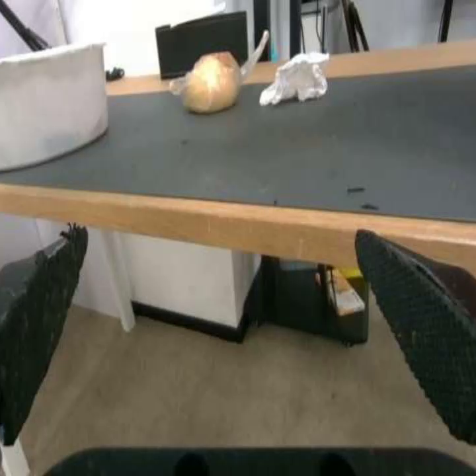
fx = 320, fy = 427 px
Question: How wide do my fingers need to spread to hold the beige ball?
Answer: It measures about 7.8 cm.

Question: How far back from the lens is the beige ball?
Answer: About 46.0 cm from the camera.

Question: For the log: distance between the white bowl at 17,111 and the white tissue at 299,78?
Answer: Around 36.3 cm.

